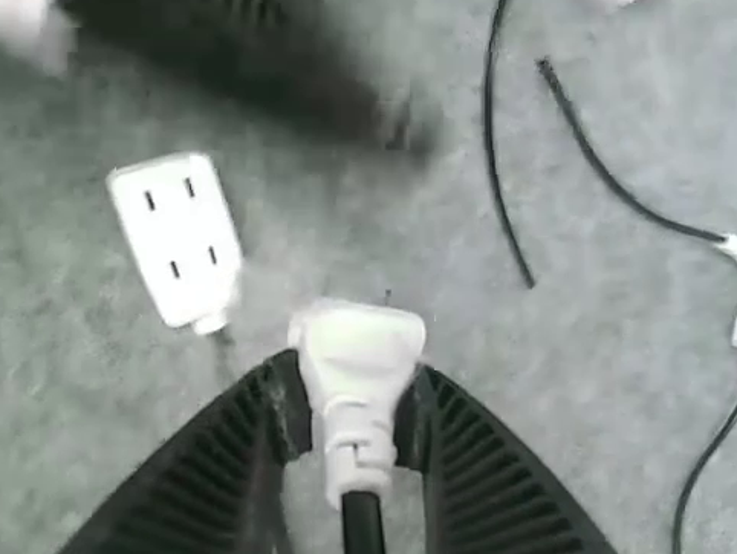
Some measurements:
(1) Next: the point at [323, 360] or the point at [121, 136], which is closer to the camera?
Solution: The point at [323, 360], I think.
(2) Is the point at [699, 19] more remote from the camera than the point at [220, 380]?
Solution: Yep.
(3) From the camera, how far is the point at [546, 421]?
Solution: Looks like 29.7 centimeters.
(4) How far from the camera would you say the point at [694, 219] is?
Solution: 31.9 centimeters from the camera.
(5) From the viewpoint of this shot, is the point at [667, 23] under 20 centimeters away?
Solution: Nope.
